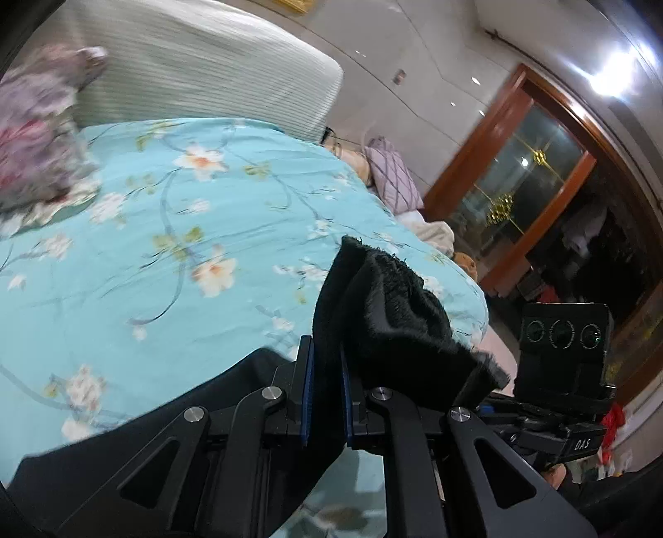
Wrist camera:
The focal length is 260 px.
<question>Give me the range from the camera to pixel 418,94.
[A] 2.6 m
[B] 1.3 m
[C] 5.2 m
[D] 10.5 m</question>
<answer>B</answer>
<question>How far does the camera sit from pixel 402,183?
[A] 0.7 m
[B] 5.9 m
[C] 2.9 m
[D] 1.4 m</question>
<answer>D</answer>
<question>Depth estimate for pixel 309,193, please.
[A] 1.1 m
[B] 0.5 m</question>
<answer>B</answer>
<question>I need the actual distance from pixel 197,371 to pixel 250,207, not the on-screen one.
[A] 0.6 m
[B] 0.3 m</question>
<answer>B</answer>
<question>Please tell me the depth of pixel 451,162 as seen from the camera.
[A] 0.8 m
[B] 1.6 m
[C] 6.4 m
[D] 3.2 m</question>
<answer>B</answer>
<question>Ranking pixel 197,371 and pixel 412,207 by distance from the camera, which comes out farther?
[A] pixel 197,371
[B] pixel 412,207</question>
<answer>B</answer>
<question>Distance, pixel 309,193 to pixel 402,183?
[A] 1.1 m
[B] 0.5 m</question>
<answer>A</answer>
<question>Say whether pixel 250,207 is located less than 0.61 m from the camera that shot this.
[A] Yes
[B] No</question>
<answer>A</answer>
